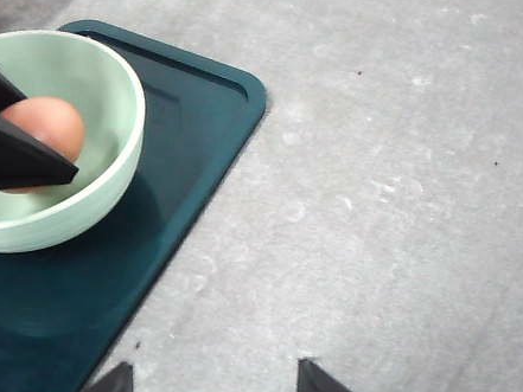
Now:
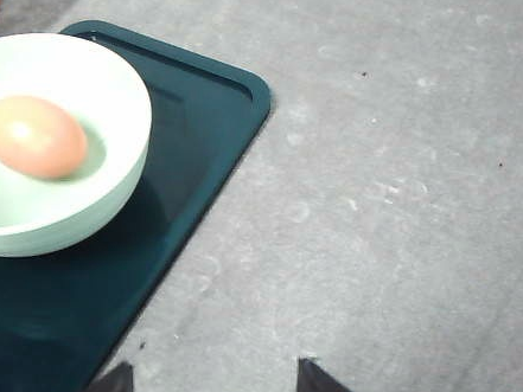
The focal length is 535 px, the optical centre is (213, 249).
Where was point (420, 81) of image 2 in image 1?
[415, 80]
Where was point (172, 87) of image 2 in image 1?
[168, 86]
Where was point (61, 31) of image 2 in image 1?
[56, 29]
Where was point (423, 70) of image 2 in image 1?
[419, 69]
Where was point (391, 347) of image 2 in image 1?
[387, 346]
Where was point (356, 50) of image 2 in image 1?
[351, 49]
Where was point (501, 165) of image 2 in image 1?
[496, 163]
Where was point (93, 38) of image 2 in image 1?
[88, 37]
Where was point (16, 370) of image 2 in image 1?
[10, 370]
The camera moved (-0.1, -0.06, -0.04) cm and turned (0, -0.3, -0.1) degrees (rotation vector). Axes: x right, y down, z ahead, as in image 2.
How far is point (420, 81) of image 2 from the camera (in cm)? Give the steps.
Same point in image 1: (415, 80)
Lens distortion: small
Corrected for the turn = (415, 80) rotated by (0, 0.3, 0.1) degrees = (419, 80)
Disparity in x = 419 - 420 = -1 px, too small to triangulate
Depth ≈ 36.2 cm
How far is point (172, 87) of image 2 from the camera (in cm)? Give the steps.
Same point in image 1: (168, 86)
Lens distortion: small
Corrected for the turn = (168, 86) rotated by (0, 0.3, 0.1) degrees = (171, 86)
Disparity in x = 171 - 172 = -1 px, too small to triangulate
Depth ≈ 35.7 cm
